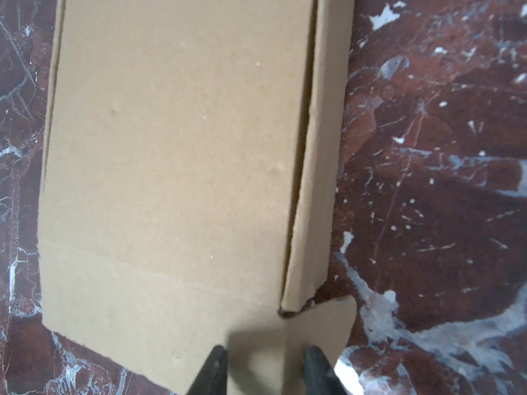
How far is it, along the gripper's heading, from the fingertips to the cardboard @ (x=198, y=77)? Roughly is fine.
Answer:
5 centimetres
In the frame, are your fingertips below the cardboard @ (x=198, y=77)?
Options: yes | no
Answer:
yes
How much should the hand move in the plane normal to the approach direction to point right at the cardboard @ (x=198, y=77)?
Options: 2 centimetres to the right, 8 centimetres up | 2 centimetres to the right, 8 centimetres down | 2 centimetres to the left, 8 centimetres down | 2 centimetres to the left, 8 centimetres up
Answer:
2 centimetres to the left, 8 centimetres up
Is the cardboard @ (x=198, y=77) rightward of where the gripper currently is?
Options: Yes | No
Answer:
No
